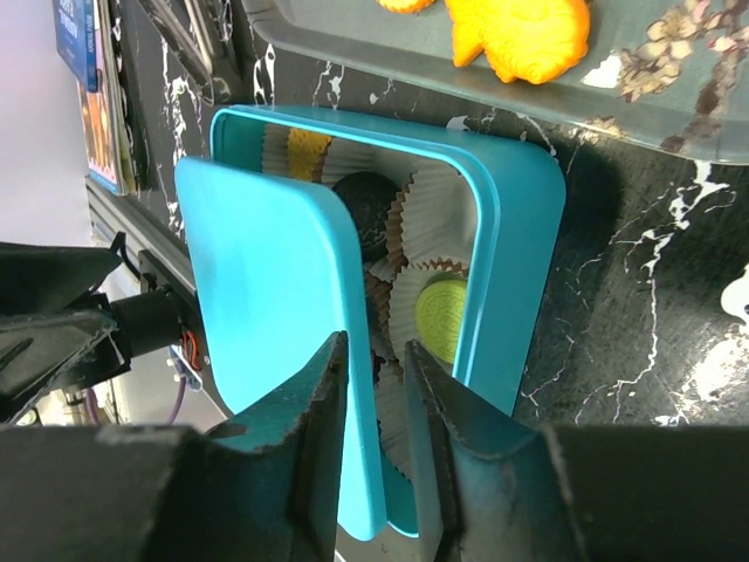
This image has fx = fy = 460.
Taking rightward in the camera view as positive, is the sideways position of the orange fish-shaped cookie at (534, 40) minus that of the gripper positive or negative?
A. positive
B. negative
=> A
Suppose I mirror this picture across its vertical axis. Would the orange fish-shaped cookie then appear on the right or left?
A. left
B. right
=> A
